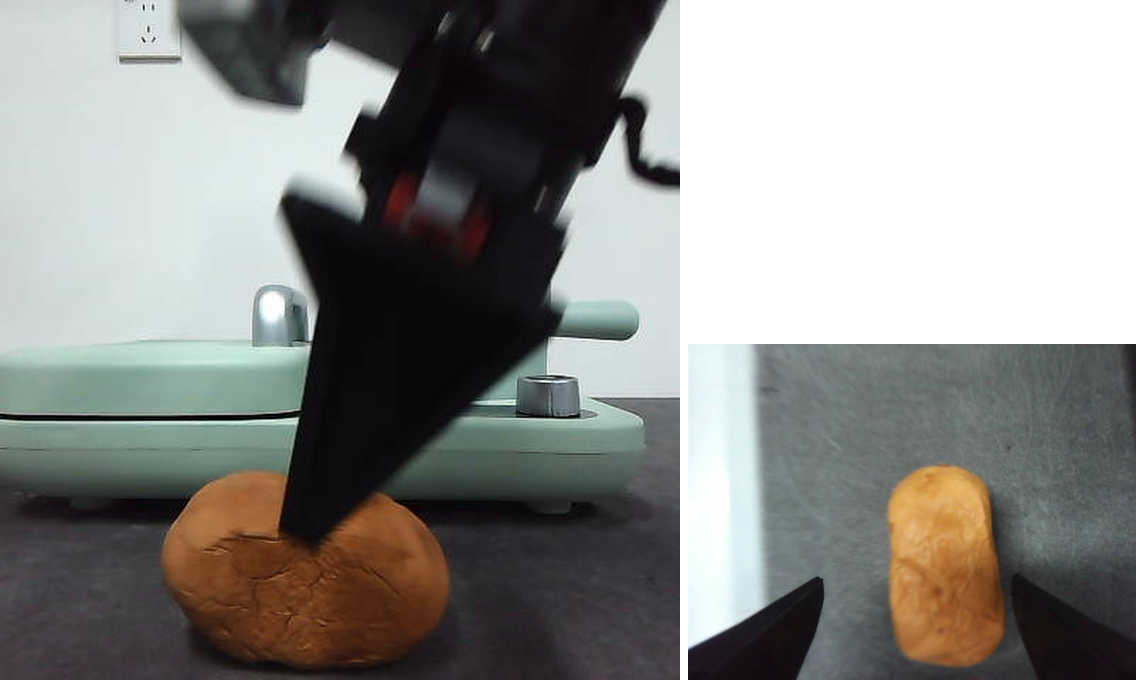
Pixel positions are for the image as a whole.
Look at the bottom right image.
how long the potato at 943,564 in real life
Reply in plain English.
Tip to tip, the potato at 943,564 measures about 8.4 cm.
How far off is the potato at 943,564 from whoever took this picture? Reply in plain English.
Measured from the camera, the potato at 943,564 is 12.5 cm away.
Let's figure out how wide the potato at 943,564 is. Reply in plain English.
To fit around the potato at 943,564, the fingers should spread 4.6 cm.
